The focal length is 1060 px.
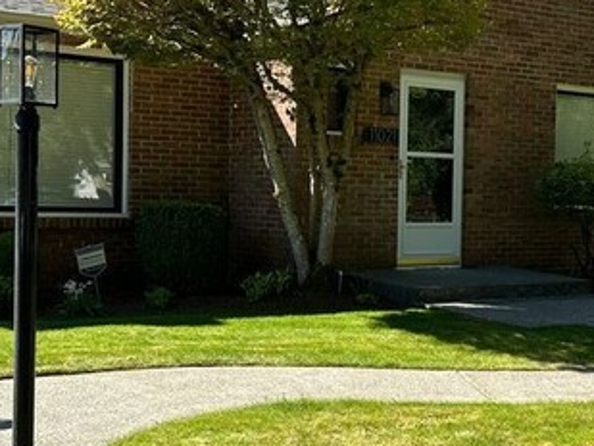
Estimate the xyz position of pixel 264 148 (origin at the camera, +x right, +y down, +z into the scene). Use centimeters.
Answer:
(-34, -77, 1116)

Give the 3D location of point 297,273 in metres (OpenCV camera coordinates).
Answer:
(0.00, 0.54, 11.25)

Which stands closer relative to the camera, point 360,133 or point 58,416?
point 58,416

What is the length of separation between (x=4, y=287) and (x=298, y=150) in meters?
3.34

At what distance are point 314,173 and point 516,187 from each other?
9.87 feet

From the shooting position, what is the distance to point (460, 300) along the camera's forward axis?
1069 centimetres

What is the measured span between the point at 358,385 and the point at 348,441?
1475mm

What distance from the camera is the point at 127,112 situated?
39.7 feet

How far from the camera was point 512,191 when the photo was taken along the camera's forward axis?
41.6 ft

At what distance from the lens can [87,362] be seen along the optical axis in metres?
7.45

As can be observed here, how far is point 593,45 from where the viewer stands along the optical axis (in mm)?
13345

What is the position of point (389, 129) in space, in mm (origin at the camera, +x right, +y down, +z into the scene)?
(1037, -1045, 11844)

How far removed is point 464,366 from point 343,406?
5.60 feet

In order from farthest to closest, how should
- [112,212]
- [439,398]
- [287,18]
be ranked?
[112,212] → [287,18] → [439,398]

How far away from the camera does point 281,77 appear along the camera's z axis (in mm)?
11533

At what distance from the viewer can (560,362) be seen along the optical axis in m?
7.71

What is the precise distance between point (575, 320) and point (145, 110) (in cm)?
544

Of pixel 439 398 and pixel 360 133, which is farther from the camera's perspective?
pixel 360 133

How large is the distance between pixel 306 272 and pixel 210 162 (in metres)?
2.23

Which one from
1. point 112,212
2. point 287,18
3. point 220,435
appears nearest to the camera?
point 220,435

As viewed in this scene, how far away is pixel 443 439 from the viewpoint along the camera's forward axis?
5.40m

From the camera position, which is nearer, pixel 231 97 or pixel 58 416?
pixel 58 416

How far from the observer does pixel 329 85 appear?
418 inches
